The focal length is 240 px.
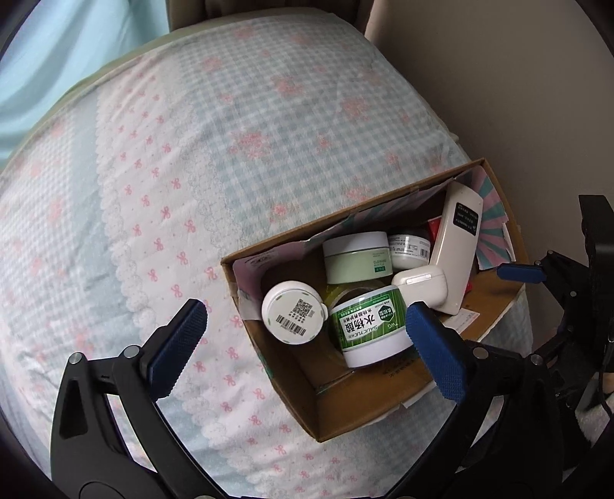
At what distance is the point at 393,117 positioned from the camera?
0.33m

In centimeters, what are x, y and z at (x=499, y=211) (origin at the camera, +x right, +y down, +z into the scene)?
(24.1, -3.0, 22.5)

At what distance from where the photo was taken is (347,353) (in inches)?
6.97

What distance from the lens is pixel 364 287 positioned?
215 millimetres

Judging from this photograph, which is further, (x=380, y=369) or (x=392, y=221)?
(x=392, y=221)

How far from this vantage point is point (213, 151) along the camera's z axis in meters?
0.28

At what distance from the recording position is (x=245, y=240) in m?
0.26

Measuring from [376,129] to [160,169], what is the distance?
31.1 cm

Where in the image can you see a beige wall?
(518, 77)

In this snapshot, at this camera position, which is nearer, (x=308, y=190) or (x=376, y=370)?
(x=376, y=370)

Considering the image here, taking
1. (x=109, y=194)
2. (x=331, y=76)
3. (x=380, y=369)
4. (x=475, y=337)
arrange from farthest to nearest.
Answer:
1. (x=331, y=76)
2. (x=109, y=194)
3. (x=380, y=369)
4. (x=475, y=337)

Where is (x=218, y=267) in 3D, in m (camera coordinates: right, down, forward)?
(-0.099, 0.036, 0.250)

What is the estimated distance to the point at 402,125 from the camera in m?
0.33

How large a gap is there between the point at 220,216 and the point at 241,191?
0.04 metres

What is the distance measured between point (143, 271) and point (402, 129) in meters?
0.42

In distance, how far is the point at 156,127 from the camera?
0.884 feet

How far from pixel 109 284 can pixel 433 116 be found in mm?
576

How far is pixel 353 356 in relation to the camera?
170mm
